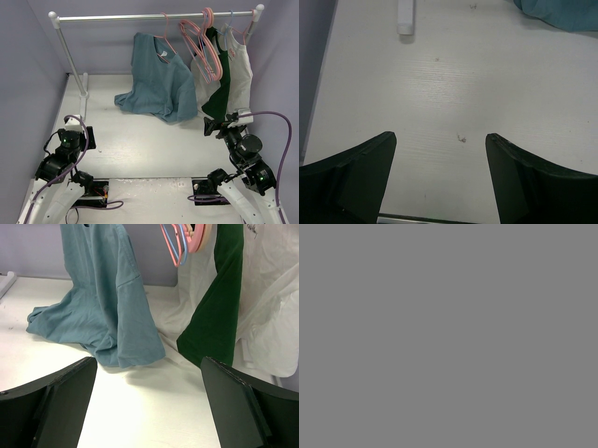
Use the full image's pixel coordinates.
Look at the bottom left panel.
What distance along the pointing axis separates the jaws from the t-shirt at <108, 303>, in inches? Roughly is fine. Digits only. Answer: 10
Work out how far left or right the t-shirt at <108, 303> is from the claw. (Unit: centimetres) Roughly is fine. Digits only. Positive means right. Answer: -10
